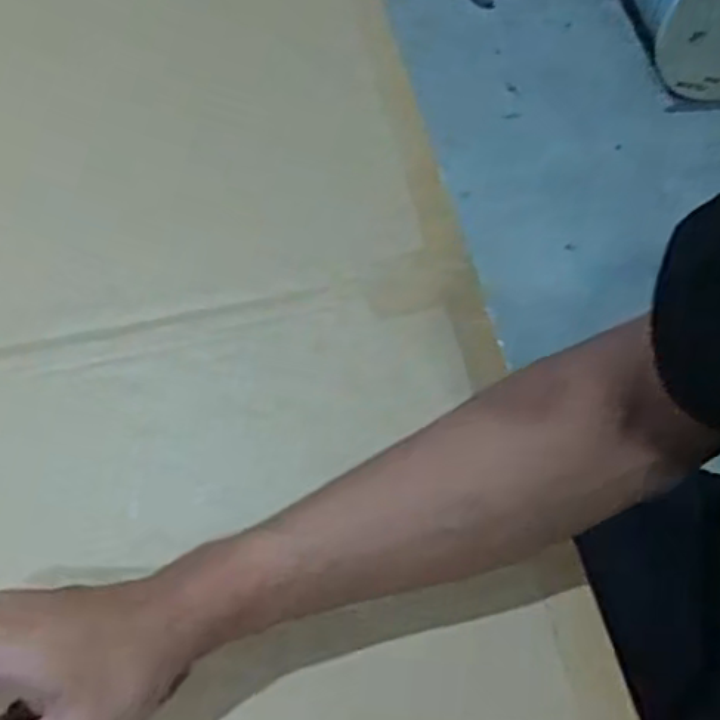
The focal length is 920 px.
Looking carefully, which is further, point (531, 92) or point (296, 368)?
point (531, 92)

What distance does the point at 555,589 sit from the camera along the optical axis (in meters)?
0.456

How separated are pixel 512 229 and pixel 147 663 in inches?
49.63

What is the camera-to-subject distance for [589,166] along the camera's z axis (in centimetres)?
160.3

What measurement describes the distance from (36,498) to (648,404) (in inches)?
13.23

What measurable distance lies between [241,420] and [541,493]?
0.189 meters

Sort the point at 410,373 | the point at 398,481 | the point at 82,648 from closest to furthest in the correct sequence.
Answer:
the point at 82,648, the point at 398,481, the point at 410,373

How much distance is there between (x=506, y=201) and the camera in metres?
1.599

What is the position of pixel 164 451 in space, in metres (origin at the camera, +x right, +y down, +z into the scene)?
(-0.114, 0.053, 0.532)

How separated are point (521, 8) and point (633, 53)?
24.2 centimetres

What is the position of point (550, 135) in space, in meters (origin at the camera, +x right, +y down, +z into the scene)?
(0.343, -0.404, 1.642)

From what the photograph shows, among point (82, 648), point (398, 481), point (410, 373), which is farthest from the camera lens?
point (410, 373)

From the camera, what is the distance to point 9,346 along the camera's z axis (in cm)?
54.7

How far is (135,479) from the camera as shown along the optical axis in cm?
52.9

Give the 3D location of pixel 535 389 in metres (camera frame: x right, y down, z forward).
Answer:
(0.083, 0.014, 0.435)

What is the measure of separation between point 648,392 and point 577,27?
146.9 centimetres

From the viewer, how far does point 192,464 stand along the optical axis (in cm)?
53.2

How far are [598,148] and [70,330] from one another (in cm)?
127.9

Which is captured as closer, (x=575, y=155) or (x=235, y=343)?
(x=235, y=343)

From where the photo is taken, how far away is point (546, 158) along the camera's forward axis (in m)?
1.623

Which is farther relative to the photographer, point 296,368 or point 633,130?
point 633,130

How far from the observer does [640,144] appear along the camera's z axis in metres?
1.609

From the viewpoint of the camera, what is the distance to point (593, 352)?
0.433 meters
